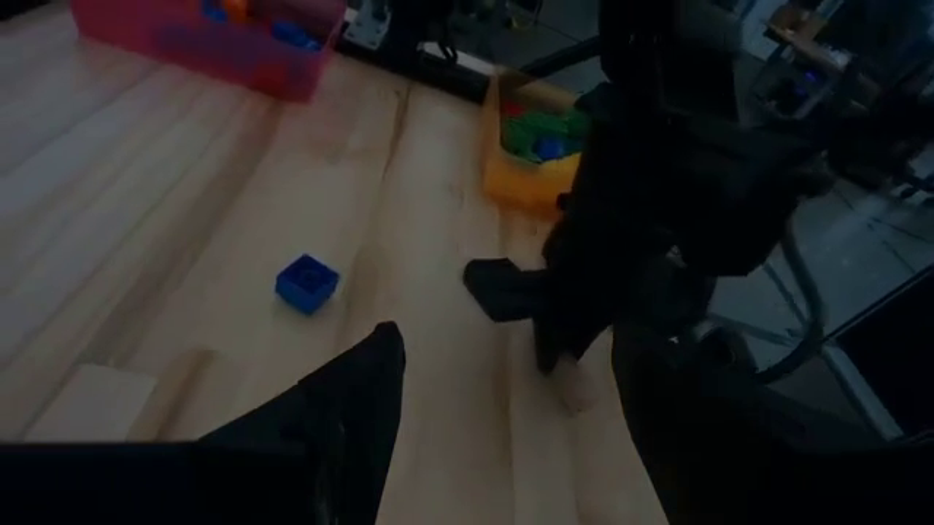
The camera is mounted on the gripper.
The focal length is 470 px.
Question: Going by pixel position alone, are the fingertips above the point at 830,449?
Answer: yes

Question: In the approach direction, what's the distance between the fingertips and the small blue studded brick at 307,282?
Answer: 22.5 cm

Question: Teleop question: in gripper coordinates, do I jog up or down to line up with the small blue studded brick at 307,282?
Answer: down

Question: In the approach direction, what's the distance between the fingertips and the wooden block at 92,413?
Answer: 11.7 cm

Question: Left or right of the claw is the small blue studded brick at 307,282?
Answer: left

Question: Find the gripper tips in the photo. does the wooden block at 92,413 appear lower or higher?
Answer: lower

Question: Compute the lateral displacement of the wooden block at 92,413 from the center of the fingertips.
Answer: 21.8 cm to the left

